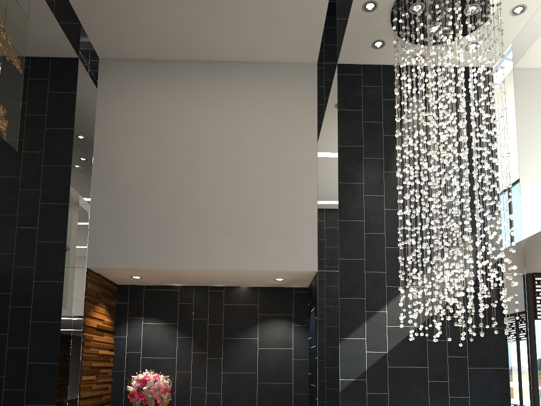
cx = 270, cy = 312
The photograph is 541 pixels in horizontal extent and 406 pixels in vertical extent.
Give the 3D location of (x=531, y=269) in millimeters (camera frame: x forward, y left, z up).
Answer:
(6265, -3593, 586)

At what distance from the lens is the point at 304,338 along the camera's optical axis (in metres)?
7.55

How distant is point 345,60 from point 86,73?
379 centimetres

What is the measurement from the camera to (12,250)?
632 centimetres

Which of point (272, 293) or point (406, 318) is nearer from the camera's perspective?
point (406, 318)

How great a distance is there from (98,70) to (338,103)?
140 inches

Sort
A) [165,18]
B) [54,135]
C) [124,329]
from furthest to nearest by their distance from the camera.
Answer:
[124,329] > [54,135] > [165,18]

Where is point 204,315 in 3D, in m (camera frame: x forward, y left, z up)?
(7.56, 1.10, -0.06)

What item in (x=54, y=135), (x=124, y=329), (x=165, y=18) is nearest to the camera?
(x=165, y=18)

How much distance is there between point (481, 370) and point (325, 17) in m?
5.10

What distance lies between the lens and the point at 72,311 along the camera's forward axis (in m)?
6.23

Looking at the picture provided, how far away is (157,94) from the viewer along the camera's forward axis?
6640mm

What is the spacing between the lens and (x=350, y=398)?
6161mm

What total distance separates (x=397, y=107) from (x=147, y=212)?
141 inches

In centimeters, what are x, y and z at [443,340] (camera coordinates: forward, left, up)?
(629, -239, -38)

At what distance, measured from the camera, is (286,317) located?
7581 millimetres

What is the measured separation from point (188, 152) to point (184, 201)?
0.73 metres

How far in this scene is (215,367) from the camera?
7458 millimetres

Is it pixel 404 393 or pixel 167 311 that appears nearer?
pixel 404 393

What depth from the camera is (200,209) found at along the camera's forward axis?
645cm

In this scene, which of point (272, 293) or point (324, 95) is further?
point (272, 293)

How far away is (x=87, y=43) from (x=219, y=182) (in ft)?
8.71

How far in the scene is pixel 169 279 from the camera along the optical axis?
281 inches
